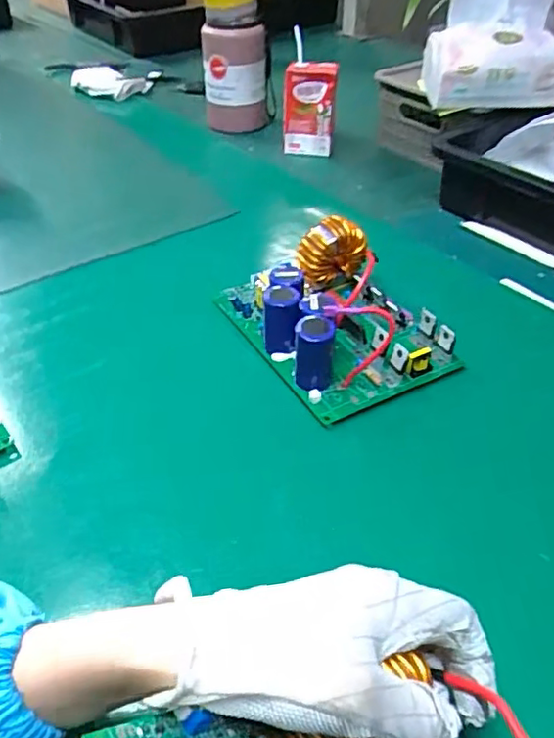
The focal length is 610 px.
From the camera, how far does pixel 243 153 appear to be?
890 mm

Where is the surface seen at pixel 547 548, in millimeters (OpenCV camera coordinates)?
(233, 155, 524)

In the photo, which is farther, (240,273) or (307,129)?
(307,129)

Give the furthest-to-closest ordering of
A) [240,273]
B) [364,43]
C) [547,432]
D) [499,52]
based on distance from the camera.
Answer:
1. [364,43]
2. [499,52]
3. [240,273]
4. [547,432]

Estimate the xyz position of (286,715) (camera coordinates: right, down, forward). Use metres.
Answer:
(0.003, 0.125, 0.217)

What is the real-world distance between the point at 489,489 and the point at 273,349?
0.779ft

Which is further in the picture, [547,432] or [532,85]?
[532,85]

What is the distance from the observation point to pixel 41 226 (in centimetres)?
69.8

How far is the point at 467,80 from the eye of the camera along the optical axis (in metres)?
0.683

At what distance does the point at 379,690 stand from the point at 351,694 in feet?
0.034

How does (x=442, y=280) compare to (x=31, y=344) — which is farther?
(x=442, y=280)

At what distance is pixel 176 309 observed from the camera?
1.896 ft

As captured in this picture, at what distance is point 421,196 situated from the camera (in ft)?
2.504

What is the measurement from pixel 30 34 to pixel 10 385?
5.079 feet

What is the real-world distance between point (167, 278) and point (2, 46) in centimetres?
117.1

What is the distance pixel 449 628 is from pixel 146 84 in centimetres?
110.9

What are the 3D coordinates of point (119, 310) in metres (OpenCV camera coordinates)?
(-0.149, -0.055, 0.572)

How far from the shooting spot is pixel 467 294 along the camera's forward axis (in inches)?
23.42

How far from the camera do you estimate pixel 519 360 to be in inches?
21.57

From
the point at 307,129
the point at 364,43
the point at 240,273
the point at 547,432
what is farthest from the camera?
the point at 364,43

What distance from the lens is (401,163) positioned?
0.836 metres

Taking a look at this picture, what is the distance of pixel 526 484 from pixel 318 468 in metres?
0.183

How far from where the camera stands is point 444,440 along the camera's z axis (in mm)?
560
